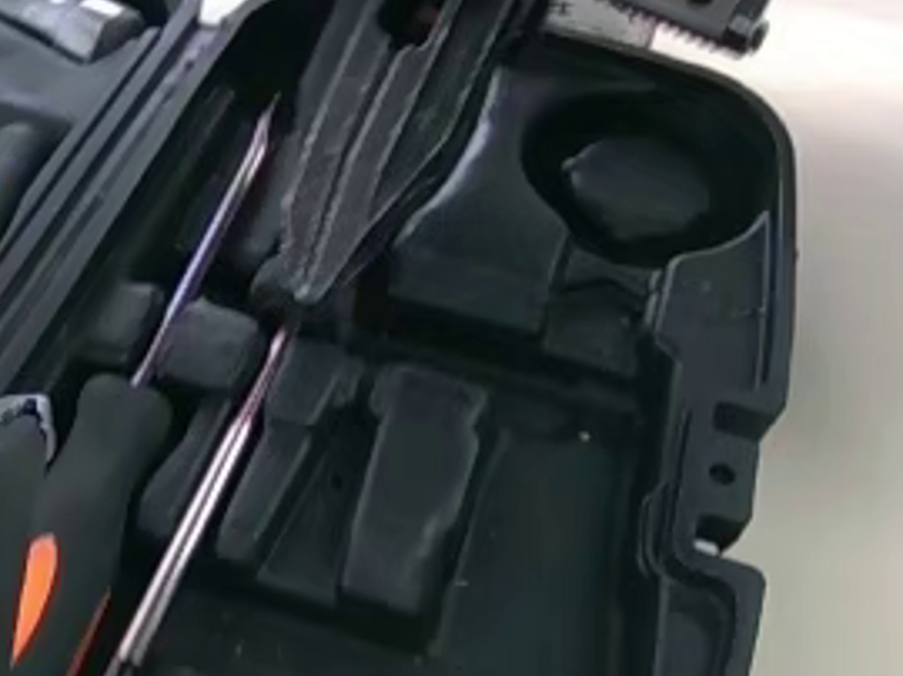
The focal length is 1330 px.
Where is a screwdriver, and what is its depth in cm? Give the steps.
Location: (125, 419)
Edge pixels: (68, 438), (149, 469)
Apparent size = √((149 - 68)² + (469 - 438)²) = 87 px
Physical size ≈ 1.6 cm
Distance = focal length × physical size / apparent size = 1330 × 1.6 / 87 = 24.5 cm
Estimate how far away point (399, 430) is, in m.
0.249
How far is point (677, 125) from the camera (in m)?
0.320
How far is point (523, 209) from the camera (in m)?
0.289
